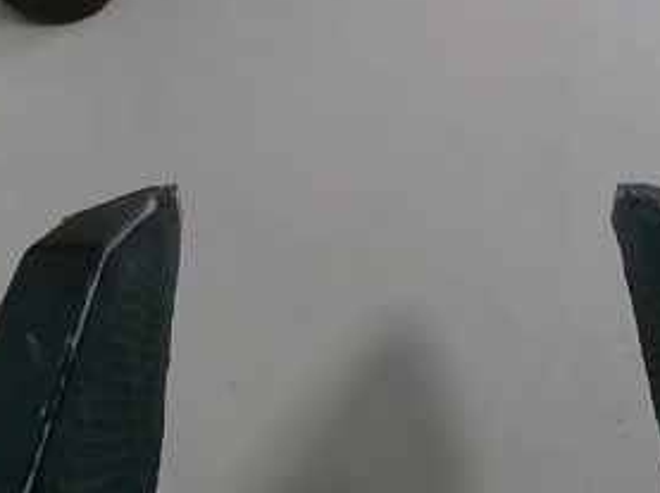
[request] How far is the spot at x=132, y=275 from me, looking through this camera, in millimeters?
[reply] Looks like 93 mm.
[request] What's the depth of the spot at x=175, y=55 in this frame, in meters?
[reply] About 0.15 m from the camera.
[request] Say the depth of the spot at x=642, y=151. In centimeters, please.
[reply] The camera is 14 cm from the spot at x=642, y=151.
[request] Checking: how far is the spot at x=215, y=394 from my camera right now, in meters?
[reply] The spot at x=215, y=394 sits about 0.12 m away.
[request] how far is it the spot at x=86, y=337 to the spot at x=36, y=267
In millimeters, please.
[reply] approx 11 mm
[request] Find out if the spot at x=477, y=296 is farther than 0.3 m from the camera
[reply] No.
